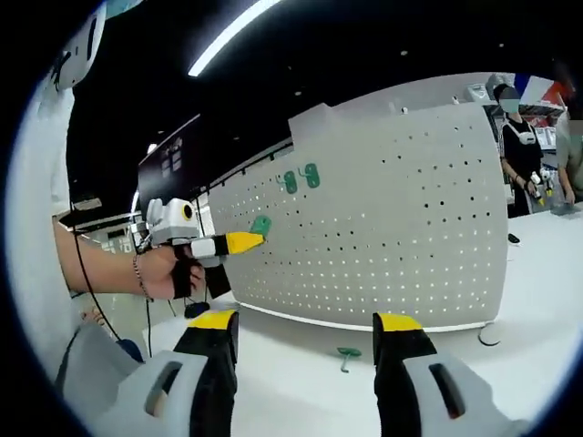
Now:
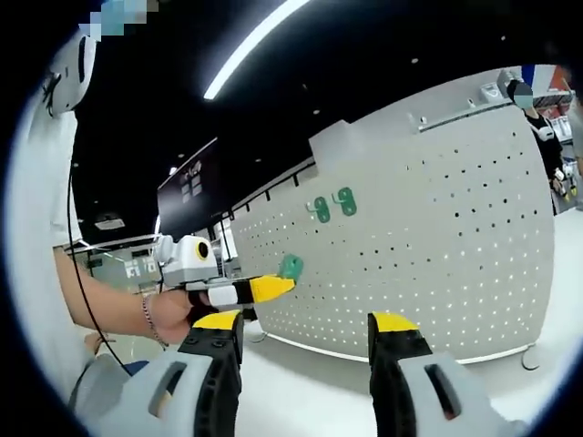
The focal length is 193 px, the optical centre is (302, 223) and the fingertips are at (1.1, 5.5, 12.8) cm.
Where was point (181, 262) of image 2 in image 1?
[169, 221]
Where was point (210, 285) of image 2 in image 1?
[193, 239]
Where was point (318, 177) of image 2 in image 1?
[289, 154]
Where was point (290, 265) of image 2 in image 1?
[260, 223]
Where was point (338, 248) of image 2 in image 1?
[302, 216]
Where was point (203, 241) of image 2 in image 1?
[188, 204]
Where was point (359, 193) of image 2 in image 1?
[324, 168]
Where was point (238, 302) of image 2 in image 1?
[215, 254]
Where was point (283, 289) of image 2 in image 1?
[254, 243]
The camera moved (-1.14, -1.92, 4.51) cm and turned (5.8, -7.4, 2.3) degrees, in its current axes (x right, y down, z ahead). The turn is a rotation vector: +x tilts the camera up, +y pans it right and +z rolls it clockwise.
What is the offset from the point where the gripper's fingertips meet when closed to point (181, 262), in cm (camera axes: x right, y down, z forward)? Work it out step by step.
Match in image 1: (169, 221)
Lens distortion: too large to triangulate
Depth ≈ 20.4 cm
Right of the camera ≈ -15.1 cm
Down from the camera ≈ 4.9 cm
From the fingertips = (right, down, depth) − fingertips = (-15.1, 4.9, 20.4) − (1.1, 5.5, 12.8) = (-16.2, -0.6, 7.6) cm
Would closing now pinch that exact spot? no
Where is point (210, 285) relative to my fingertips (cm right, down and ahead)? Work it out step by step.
Match in image 1: (193, 239)
Lens distortion: too large to triangulate
Depth ≈ 19.4 cm
Right of the camera ≈ -10.4 cm
Down from the camera ≈ 7.0 cm
From the fingertips = (right, down, depth) − fingertips = (-10.4, 7.0, 19.4) − (1.1, 5.5, 12.8) = (-11.5, 1.5, 6.6) cm
Would closing now pinch that exact spot? no
